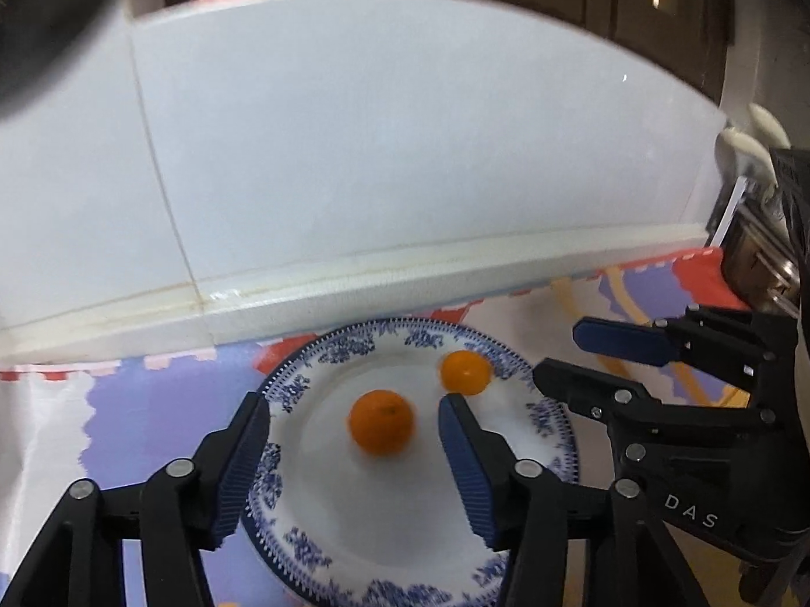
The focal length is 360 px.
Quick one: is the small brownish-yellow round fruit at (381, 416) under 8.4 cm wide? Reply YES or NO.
YES
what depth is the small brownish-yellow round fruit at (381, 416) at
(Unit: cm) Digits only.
19.9
